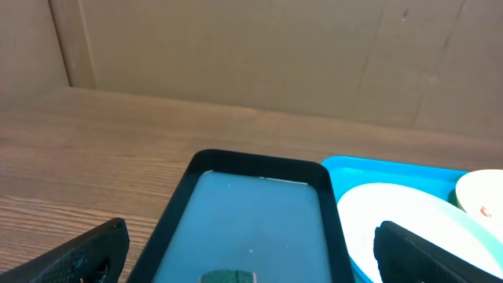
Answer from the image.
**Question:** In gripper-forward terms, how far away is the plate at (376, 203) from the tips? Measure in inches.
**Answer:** Something like 7.9 in.

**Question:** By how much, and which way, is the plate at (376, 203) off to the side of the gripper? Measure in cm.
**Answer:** Estimate: 16.6 cm right.

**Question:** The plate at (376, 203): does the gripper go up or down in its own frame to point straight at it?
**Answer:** Move down.

